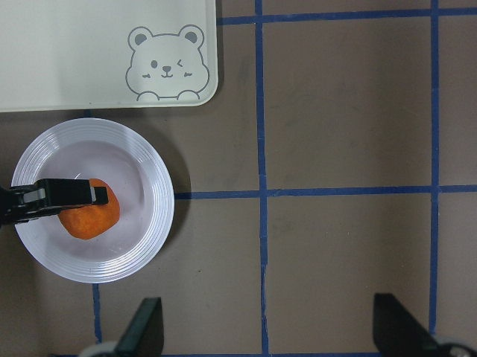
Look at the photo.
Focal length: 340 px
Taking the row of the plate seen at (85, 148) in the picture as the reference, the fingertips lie below it.
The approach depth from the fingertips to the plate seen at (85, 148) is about 31.2 centimeters.
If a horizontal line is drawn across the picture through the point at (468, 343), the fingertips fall above it.
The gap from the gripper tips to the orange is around 33.1 centimeters.
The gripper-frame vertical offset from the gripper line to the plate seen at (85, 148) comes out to 7.0 centimeters up.
